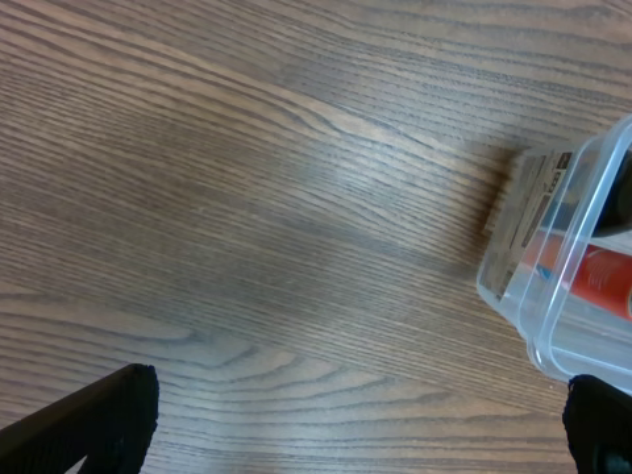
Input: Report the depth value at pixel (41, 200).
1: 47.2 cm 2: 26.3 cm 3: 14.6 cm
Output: 2
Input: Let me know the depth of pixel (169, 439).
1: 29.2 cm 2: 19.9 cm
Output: 1
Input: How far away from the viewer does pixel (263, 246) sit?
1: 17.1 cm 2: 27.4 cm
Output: 2
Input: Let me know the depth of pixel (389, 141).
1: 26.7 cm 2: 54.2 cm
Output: 1
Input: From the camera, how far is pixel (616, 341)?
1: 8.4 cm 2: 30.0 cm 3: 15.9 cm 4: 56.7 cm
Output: 2
